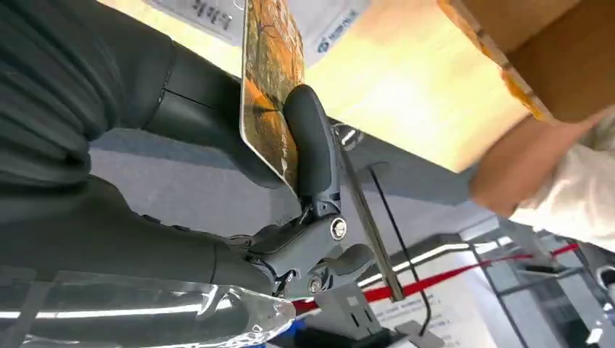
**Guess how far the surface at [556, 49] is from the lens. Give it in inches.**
The surface at [556, 49] has a depth from the camera of 7 in.

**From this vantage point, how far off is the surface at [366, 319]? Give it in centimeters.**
The distance between the lens and the surface at [366, 319] is 107 cm.

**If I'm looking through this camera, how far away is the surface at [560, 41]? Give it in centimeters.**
The surface at [560, 41] has a depth from the camera of 18 cm.

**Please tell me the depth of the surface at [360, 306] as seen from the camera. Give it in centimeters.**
The camera sees the surface at [360, 306] at a depth of 110 cm.

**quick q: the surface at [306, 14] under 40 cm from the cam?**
yes

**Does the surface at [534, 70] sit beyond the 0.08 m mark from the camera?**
yes

